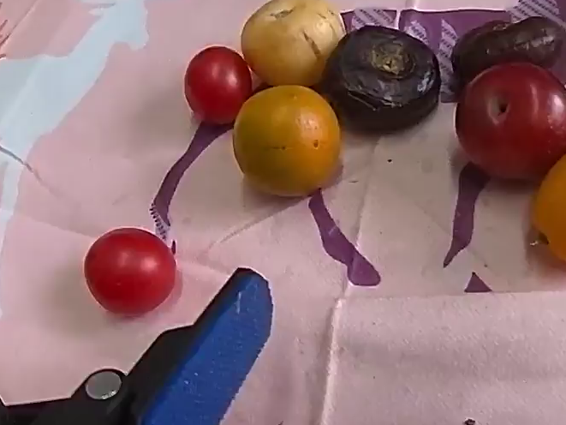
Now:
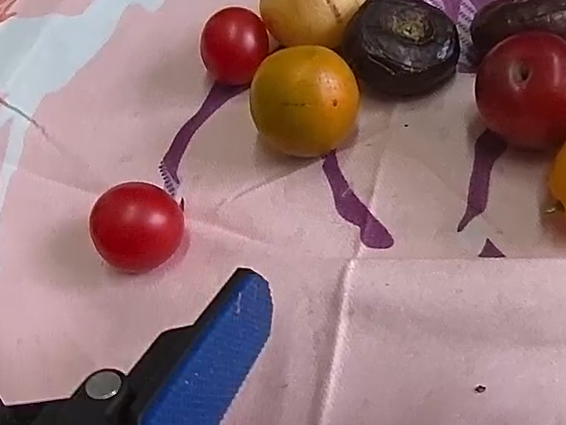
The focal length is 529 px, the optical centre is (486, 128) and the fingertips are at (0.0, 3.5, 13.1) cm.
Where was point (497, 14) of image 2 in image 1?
[476, 44]
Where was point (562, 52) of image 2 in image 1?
[540, 82]
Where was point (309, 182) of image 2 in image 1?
[296, 221]
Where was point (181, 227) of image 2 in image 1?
[173, 270]
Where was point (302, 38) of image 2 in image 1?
[282, 77]
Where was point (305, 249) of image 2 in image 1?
[294, 289]
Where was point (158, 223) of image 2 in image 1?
[151, 268]
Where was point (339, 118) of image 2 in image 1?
[321, 159]
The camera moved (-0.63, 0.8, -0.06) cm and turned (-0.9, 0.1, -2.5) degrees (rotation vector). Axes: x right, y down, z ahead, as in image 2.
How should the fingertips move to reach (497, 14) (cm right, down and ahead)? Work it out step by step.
In image 1: (476, 44)
Lens distortion: small
Without the rotation = (476, 44) rotated by (0.9, -0.1, 2.5) degrees = (479, 35)
Shift in y = 35 − 14 = 21 px
Pixels from centre = 35 − 128 = -93 px
Depth = (focal length × move down − pixels from centre × move ahead) ÷ shift = (529 × 0.8 − (-93) × (-0.06)) ÷ 21 = (423.2 − 5.58) ÷ 21 = 417.62 ÷ 21 = 19.9 cm
Right of the camera = (x − centre x) × depth ÷ focal length = (497 − 486) × 19.9 ÷ 529 = 0.4 cm
Down from the camera = (y − centre y) × depth ÷ focal length = (14 − 128) × 19.9 ÷ 529 = -4.3 cm
Offset = (right, down, depth) − fingertips = (0.4, -4.3, 19.9) − (0.0, 3.5, 13.1) = (0.4, -7.8, 6.8) cm
Between the fingers? no
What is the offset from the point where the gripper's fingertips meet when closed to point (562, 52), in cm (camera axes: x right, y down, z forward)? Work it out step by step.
In image 1: (540, 82)
Lens distortion: small
Without the rotation = (540, 82) rotated by (0.9, -0.1, 2.5) degrees = (541, 76)
Shift in y = 76 − 52 = 24 px
Pixels from centre = 76 − 128 = -52 px
Depth = (focal length × move down − pixels from centre × move ahead) ÷ shift = (529 × 0.8 − (-52) × (-0.06)) ÷ 24 = (423.2 − 3.12) ÷ 24 = 420.08 ÷ 24 = 17.5 cm
Right of the camera = (x − centre x) × depth ÷ focal length = (562 − 486) × 17.5 ÷ 529 = 2.5 cm
Down from the camera = (y − centre y) × depth ÷ focal length = (52 − 128) × 17.5 ÷ 529 = -2.5 cm
Offset = (right, down, depth) − fingertips = (2.5, -2.5, 17.5) − (0.0, 3.5, 13.1) = (2.5, -6.0, 4.4) cm
Between the fingers? no
